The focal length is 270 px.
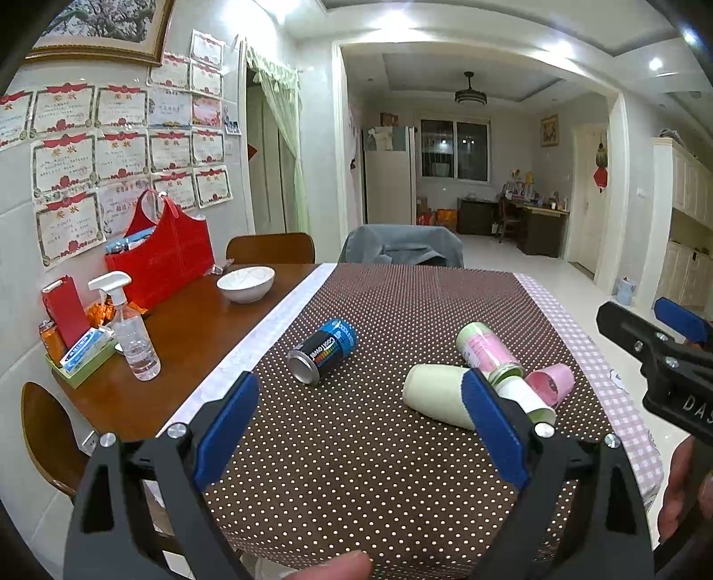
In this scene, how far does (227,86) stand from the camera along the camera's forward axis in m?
1.081

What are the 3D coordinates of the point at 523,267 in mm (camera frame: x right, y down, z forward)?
(2035, -375, 2955)

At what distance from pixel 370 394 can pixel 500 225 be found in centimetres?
463.0

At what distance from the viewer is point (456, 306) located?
63.0cm

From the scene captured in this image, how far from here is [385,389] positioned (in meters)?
0.398

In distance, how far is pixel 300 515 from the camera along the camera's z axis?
8.50 inches

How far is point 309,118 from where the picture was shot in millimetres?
2085

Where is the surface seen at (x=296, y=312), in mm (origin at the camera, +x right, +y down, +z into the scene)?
(-149, 33, 634)

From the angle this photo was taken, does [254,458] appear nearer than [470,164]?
Yes

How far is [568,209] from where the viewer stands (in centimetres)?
298.1

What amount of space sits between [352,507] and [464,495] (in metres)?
0.123

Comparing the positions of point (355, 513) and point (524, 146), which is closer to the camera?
point (355, 513)

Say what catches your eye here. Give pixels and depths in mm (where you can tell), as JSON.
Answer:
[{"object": "pale green cup", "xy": [434, 394], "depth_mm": 313}, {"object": "pink cup", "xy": [550, 381], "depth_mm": 299}, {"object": "white bowl", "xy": [246, 283]}, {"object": "white paper cup", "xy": [527, 401], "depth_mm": 267}, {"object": "spray bottle", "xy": [132, 330], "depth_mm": 378}, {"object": "red bag", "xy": [163, 258], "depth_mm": 715}]

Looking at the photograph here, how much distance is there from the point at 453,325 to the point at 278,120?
2.009 m

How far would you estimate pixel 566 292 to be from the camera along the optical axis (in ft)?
7.514

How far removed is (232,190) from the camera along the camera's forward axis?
1.364 m

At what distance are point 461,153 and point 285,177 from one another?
143.72 inches
